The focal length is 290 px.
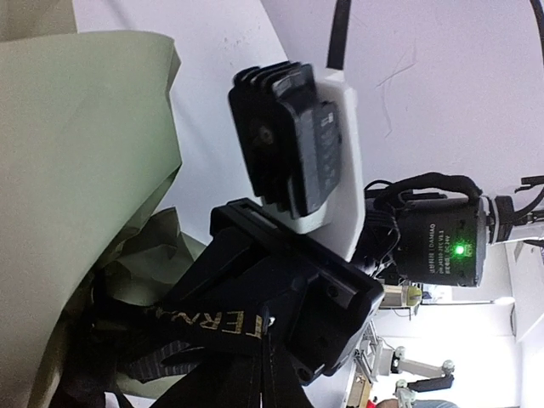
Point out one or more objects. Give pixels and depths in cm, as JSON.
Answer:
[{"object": "ribbon", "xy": [204, 327], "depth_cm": 9.5}]

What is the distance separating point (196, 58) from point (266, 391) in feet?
0.978

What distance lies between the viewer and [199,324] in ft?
0.318

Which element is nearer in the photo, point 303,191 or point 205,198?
point 303,191

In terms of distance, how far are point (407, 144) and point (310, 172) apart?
555mm

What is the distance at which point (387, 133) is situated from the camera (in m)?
0.558

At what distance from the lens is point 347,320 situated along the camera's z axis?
11.7cm

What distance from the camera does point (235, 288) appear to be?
0.111 m

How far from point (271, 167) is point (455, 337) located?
481.8cm

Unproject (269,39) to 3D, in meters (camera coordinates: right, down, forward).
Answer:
(0.008, -0.257, 0.419)

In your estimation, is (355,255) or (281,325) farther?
(355,255)

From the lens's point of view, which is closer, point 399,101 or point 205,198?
point 205,198

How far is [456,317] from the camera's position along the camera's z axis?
12.226ft

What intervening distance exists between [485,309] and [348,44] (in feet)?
16.680

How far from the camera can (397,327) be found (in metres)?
4.029

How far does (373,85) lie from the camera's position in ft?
1.603

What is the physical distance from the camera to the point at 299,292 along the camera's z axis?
115 millimetres

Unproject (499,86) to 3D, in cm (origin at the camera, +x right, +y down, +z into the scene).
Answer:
(43.5, -20.8, 38.6)
